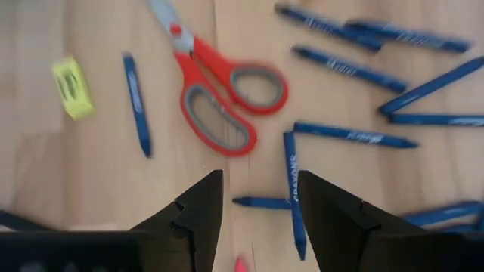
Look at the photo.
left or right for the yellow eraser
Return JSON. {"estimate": "left"}
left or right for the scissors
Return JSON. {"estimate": "left"}
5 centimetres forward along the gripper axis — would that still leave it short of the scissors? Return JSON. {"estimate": true}
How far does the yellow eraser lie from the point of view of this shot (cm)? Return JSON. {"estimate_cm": 20.4}
